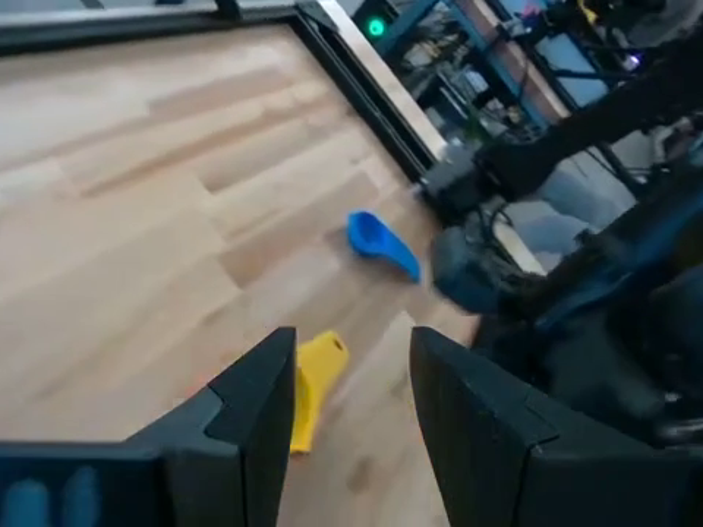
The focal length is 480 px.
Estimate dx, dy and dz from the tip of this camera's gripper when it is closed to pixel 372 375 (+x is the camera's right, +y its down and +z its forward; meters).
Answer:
(0.019, 0.096, 0.383)

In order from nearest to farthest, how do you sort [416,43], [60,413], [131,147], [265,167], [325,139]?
[60,413]
[131,147]
[265,167]
[325,139]
[416,43]

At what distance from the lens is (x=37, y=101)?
37.9cm

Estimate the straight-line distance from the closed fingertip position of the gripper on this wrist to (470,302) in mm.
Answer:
176

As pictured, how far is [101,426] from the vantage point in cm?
30.6

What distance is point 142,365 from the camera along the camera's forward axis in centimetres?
34.2

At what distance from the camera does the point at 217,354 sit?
15.20 inches

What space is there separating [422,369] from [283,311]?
0.366 metres

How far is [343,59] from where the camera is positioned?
29.19 inches

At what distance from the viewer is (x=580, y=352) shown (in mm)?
265

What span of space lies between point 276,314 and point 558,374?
25.6 cm

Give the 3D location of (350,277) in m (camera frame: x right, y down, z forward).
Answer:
(-0.002, 0.016, 0.540)

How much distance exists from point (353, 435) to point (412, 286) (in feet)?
0.736

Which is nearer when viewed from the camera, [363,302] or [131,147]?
[131,147]

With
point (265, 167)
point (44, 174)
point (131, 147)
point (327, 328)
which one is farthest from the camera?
point (265, 167)

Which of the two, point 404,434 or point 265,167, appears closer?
point 404,434

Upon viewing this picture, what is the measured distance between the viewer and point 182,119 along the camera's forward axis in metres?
0.479

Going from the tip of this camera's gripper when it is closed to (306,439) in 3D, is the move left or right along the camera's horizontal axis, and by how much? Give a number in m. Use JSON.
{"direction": "left", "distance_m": 0.034}

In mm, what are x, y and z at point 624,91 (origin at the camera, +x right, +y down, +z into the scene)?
(277, -175, 503)

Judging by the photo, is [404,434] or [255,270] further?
[404,434]

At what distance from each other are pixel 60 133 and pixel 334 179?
0.314 m

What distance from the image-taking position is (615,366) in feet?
0.806

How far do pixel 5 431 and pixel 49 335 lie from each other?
6.5 centimetres

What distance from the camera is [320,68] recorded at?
0.704 meters

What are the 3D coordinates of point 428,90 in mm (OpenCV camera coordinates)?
(406, -927, 2574)

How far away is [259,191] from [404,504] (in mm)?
343

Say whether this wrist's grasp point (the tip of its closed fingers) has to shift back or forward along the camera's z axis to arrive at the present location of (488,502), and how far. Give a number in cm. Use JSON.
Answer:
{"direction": "back", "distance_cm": 3.8}
